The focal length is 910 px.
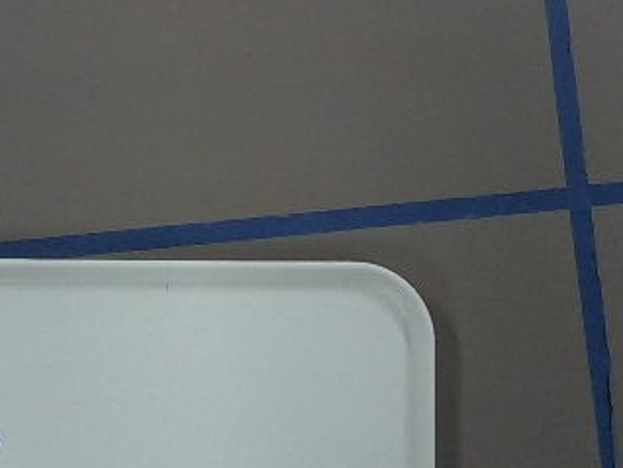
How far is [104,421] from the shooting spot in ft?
1.33

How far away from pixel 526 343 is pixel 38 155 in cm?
23.5

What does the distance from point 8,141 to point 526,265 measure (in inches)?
9.47

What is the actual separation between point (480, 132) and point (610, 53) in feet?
0.23

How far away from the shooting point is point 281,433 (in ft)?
1.33

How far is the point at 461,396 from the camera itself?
407mm

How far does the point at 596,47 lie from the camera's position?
414 mm

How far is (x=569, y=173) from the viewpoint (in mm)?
411

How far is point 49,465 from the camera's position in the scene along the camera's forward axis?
406 mm

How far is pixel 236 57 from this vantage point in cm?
41.5

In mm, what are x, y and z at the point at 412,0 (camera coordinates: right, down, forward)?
(47, -108, 415)

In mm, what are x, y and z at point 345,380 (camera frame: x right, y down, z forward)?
(15, 65, 405)

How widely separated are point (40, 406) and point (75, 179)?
10.2 centimetres

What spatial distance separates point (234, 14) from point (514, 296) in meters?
0.18

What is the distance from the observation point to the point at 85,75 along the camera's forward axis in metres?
0.41

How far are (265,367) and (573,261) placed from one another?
146 millimetres

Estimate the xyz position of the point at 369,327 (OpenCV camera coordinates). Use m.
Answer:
(0.026, 0.042, 0.406)

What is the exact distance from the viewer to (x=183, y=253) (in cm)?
41.1
